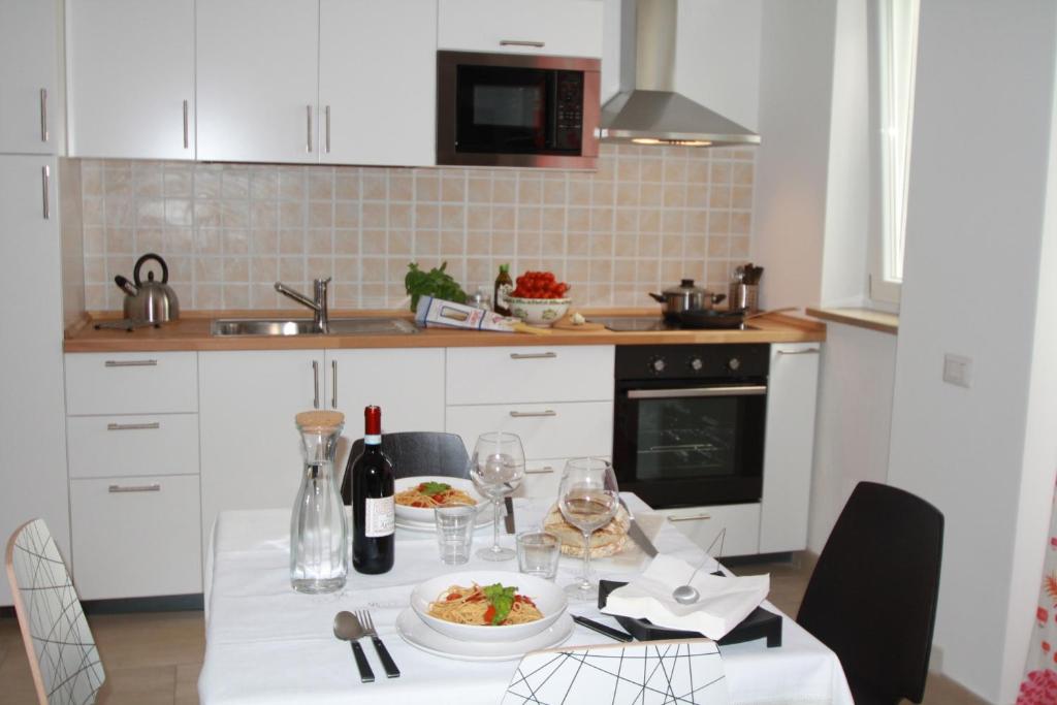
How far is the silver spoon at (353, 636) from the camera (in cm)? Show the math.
Edge pixels: (337, 612), (374, 680)
Actual span across the line of sight ≈ 11.5 cm
Apparent span = √((374 - 337)² + (680 - 612)²) = 77 px
Focal length ≈ 1050 px
Depth = focal length × actual span / apparent span = 1050 × 11.5 / 77 = 156.8 cm
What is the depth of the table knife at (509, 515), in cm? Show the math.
Edge pixels: (507, 496), (511, 534)
Actual span across the line of sight ≈ 7.9 cm
Apparent span = √((511 - 507)² + (534 - 496)²) = 38 px
Depth = focal length × actual span / apparent span = 1050 × 7.9 / 38 = 218.3 cm
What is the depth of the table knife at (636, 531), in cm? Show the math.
Edge pixels: (619, 499), (656, 555)
Actual span across the line of sight ≈ 12.7 cm
Apparent span = √((656 - 619)² + (555 - 499)²) = 67 px
Depth = focal length × actual span / apparent span = 1050 × 12.7 / 67 = 199.0 cm
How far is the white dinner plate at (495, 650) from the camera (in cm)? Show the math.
Edge pixels: (396, 627), (572, 631)
Actual span across the line of sight ≈ 25.4 cm
Apparent span = √((572 - 396)² + (631 - 627)²) = 176 px
Depth = focal length × actual span / apparent span = 1050 × 25.4 / 176 = 151.5 cm
